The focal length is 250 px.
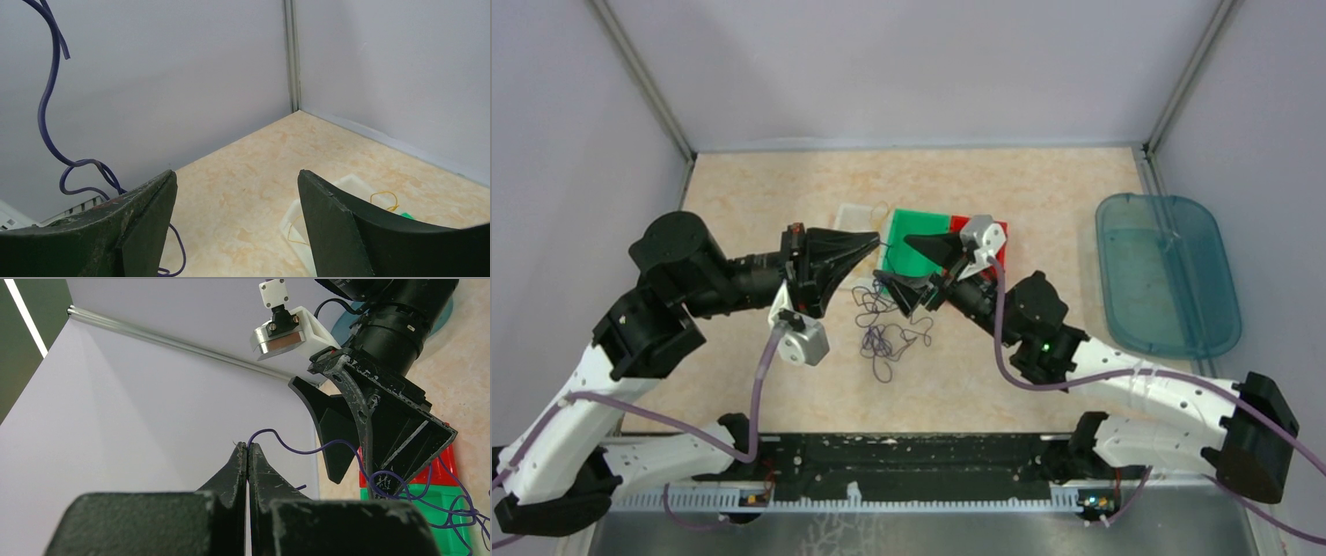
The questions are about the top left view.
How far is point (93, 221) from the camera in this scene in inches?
2.88

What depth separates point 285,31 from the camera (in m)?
0.83

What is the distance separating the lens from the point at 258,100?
0.88 m

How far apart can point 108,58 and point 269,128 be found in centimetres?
51.3

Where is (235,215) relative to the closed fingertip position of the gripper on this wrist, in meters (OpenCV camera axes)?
(-0.018, 0.151, 0.418)

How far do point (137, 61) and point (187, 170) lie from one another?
32.5cm

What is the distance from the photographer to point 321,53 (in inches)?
30.71

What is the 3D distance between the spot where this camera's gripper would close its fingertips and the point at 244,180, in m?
0.52

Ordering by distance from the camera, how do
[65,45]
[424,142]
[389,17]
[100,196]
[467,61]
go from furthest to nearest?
[100,196] → [424,142] → [389,17] → [65,45] → [467,61]

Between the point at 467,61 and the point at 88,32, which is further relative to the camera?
the point at 88,32

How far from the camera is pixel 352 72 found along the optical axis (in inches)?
28.34

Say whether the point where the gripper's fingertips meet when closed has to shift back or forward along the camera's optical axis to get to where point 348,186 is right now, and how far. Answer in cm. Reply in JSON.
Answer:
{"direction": "forward", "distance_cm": 34.5}

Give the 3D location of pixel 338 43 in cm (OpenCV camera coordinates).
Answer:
(27.0, -28.0, 71.9)

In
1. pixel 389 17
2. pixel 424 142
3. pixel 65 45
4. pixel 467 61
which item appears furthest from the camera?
pixel 424 142

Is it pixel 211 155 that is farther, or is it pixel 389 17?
pixel 211 155

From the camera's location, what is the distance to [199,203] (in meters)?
0.62

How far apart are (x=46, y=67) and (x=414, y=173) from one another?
868 mm

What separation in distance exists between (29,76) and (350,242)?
69.1 centimetres

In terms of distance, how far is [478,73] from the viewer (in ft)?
1.58

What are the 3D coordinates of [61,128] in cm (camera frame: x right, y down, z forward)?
(-44.1, -3.0, 59.6)

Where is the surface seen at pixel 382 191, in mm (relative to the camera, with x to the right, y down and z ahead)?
(305, 114, 552)

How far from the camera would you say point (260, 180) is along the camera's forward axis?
65.5 cm

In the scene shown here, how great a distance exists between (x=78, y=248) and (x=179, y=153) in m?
0.75

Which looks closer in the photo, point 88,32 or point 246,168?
point 88,32

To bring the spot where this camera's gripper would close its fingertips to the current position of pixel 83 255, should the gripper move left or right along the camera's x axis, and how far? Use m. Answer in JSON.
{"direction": "left", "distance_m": 0.036}

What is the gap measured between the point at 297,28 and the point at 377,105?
359 mm

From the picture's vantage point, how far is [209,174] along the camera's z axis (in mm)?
709
